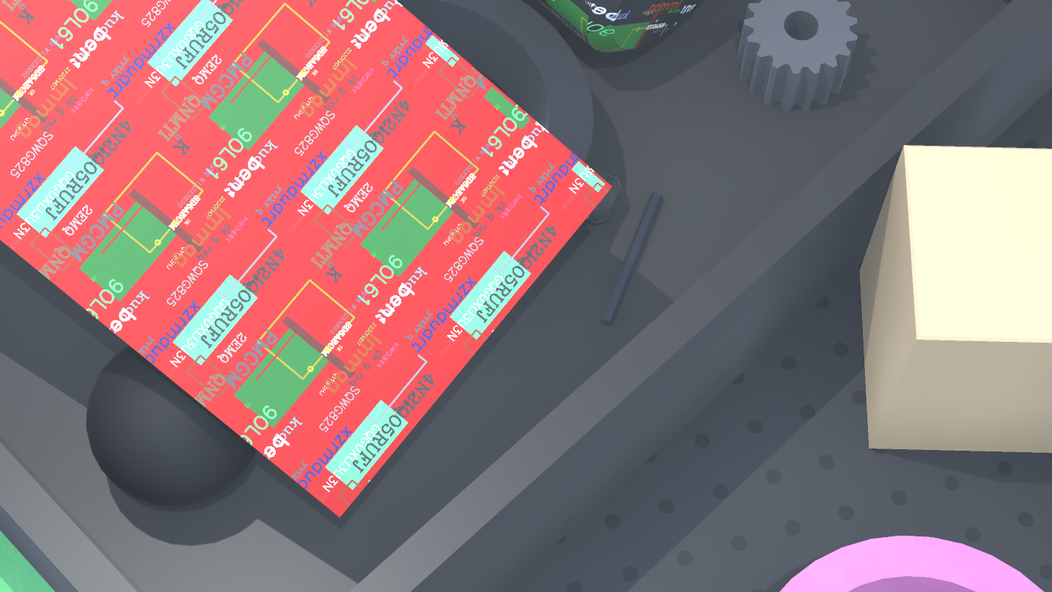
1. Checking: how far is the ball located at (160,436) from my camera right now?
59.8 cm
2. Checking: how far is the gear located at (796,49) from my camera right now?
68.5 cm
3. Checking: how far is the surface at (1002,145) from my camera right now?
70.1 cm
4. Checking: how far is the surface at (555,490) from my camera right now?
59.2 cm
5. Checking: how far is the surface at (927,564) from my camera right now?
58.7 cm
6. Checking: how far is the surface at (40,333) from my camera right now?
66.4 cm
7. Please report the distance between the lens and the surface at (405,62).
59.3 cm
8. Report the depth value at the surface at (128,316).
58.0 cm
